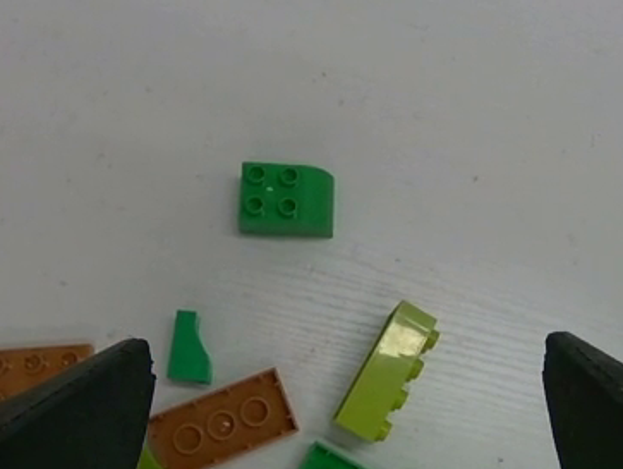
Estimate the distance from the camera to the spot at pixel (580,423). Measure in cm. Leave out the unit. 11.7
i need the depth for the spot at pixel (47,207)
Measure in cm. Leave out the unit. 35.0
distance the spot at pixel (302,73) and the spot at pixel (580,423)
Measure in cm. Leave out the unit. 29.5
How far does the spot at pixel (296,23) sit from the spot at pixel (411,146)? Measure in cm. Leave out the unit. 9.7
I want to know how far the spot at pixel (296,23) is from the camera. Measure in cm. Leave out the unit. 39.0
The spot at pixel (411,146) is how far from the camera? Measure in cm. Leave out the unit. 37.0
